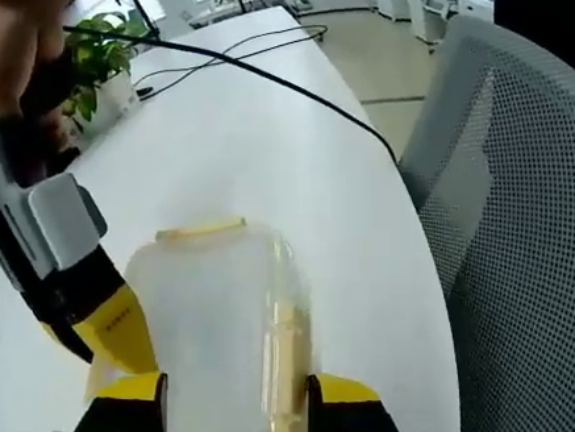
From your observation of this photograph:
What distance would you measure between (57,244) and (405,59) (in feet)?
10.235

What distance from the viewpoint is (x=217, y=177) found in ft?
1.043

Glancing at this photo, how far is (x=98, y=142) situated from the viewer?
52.7cm

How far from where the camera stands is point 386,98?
1.911 metres

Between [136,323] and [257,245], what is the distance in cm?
15.2

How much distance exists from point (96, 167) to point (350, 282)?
1.619ft

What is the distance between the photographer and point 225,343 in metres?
0.190

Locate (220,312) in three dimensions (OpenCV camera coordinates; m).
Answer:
(-0.052, 0.077, 0.208)

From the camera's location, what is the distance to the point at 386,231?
0.748 ft

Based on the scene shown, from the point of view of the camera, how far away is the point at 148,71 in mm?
875

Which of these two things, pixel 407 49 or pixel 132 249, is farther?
pixel 407 49

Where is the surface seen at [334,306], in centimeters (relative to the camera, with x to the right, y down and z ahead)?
(3.6, 6.4, 19.4)

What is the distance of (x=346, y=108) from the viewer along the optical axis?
14.34 inches

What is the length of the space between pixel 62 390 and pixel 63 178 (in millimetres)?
254

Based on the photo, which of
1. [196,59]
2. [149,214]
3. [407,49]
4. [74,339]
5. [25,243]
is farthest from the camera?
[407,49]

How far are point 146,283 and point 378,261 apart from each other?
21.0cm

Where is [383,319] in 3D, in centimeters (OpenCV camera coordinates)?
(7.1, 7.0, 18.1)

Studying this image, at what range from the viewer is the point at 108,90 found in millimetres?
507

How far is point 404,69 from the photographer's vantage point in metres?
2.223

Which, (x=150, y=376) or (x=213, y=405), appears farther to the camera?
(x=213, y=405)

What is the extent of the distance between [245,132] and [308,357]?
0.977 feet

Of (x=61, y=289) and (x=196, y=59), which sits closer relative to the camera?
(x=61, y=289)

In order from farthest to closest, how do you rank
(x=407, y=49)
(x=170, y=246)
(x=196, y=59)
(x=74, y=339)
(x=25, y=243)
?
(x=407, y=49)
(x=196, y=59)
(x=170, y=246)
(x=74, y=339)
(x=25, y=243)
